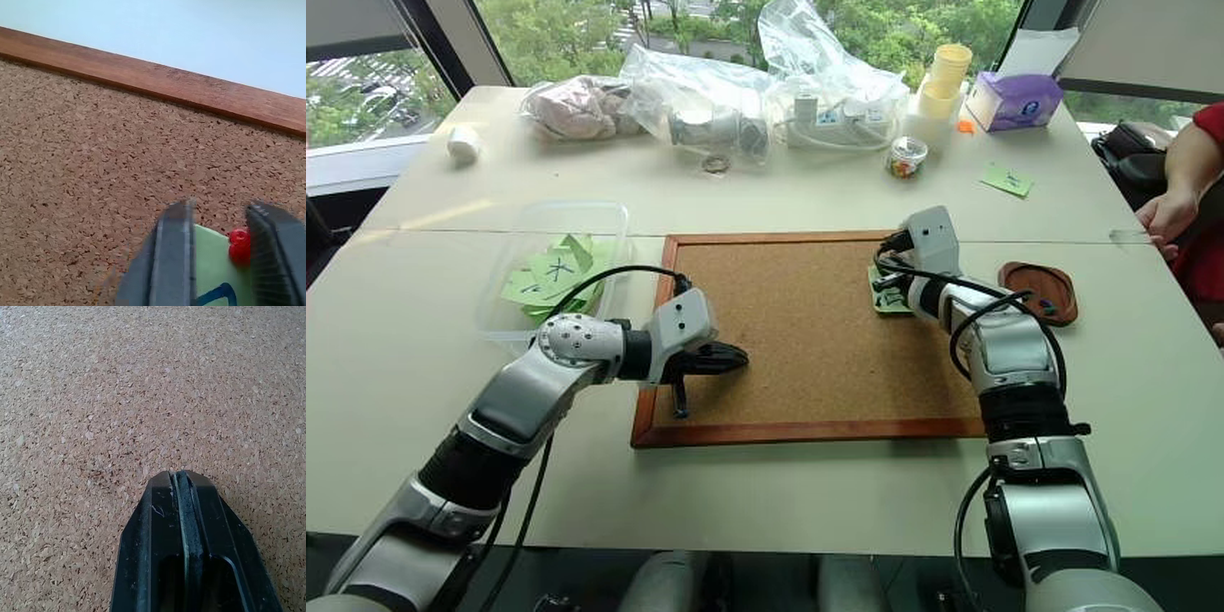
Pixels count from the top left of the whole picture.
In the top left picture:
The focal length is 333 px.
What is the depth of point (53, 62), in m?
0.152
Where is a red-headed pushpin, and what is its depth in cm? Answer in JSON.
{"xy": [238, 245], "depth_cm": 9.9}
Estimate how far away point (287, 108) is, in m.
0.134
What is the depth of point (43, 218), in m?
0.113
